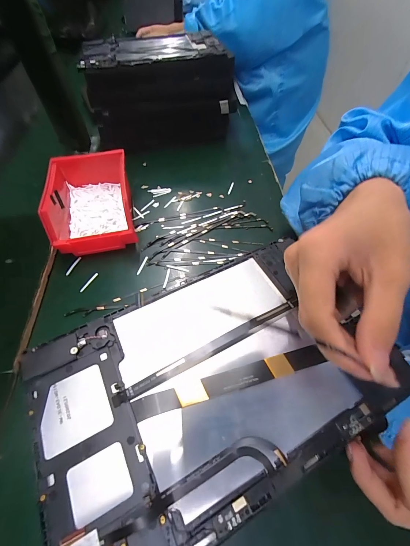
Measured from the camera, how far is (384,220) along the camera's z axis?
0.482ft

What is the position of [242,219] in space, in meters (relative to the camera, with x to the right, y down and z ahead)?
(0.057, -0.082, 0.390)

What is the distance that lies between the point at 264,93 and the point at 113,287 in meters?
0.69

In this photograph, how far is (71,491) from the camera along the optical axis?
140 mm

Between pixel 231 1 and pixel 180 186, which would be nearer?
pixel 180 186

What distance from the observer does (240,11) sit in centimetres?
56.4

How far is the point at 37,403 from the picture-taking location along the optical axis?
0.537 ft

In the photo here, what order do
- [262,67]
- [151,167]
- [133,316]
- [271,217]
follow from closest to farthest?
[133,316], [271,217], [151,167], [262,67]

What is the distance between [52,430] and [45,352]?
5.1 cm

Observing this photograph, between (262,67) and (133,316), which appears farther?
(262,67)

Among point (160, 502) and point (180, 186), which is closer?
point (160, 502)

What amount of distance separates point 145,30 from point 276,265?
38.11 inches

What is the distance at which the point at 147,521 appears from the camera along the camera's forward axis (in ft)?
0.42

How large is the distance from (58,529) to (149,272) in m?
0.25

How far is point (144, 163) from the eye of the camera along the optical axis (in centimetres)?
47.8

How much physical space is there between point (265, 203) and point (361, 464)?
353 mm

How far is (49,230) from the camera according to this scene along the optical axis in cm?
31.6

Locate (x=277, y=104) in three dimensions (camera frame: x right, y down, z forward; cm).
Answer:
(20.7, -48.1, 71.9)

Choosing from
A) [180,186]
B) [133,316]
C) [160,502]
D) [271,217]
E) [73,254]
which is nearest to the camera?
[160,502]

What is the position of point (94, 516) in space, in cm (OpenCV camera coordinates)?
(-5.8, 12.9, 13.3)

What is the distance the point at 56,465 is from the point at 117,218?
0.974 feet

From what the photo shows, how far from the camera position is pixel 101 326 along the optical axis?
0.19 metres

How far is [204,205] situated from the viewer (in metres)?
0.41
